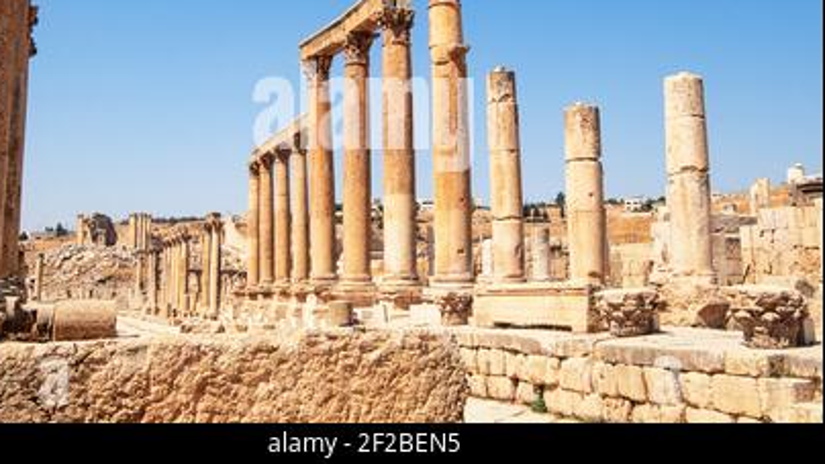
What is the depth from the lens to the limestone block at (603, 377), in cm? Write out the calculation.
Edge pixels: (605, 363), (605, 395)
True size across the view ~ 36.1 cm
Size in pixels = 395 - 363 = 32 px
Focal length ~ 880 px
Depth = focal length * true size / size in pixels = 880 * 36.1 / 32 = 992.8 cm
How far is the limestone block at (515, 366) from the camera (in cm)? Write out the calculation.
Edge pixels: (516, 353), (516, 379)
True size across the view ~ 34.5 cm
Size in pixels = 379 - 353 = 26 px
Depth = focal length * true size / size in pixels = 880 * 34.5 / 26 = 1167.7 cm
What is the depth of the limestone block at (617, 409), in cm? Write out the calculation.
Edge pixels: (600, 409), (632, 409)
True size across the view ~ 34.6 cm
Size in pixels = 632 - 600 = 32 px
Depth = focal length * true size / size in pixels = 880 * 34.6 / 32 = 951.5 cm
